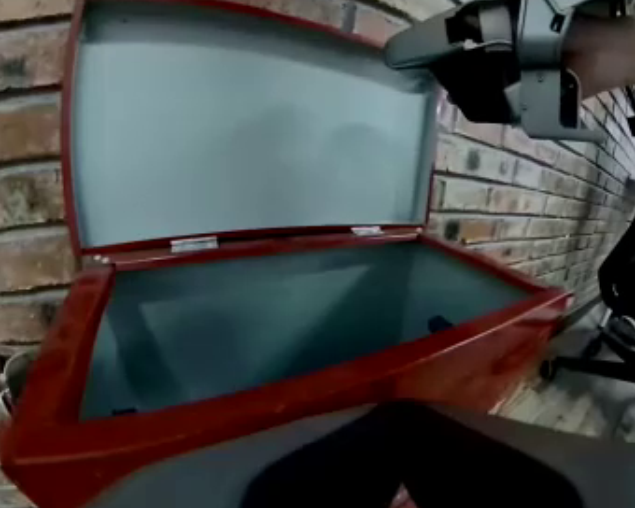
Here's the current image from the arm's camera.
Depth of the spot at (383, 174) from the viewer in centimetres? Return JSON.
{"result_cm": 30.7}
How far from the camera would you say the spot at (479, 131) is in centimetres? Return JSON.
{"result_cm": 36.5}
need distance the spot at (249, 56) to the spot at (479, 131)
Report lengths in centimetres. Return JSON.
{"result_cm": 33.5}
depth of the spot at (434, 150)
Report lengths in centimetres. Return JSON.
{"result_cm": 32.5}
What is the distance between the camera and the spot at (400, 116) in centimetres? Return JSON.
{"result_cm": 30.0}
Which is farther away in this picture, the spot at (507, 228) or the spot at (249, 56)? Return JSON.
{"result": "spot at (507, 228)"}
Between the spot at (383, 174) and the spot at (400, 116), what's the distance in centimetres? Return JSON.
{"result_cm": 7.4}
distance camera the spot at (316, 81)
Report lengths in centimetres. Return JSON.
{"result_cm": 25.5}
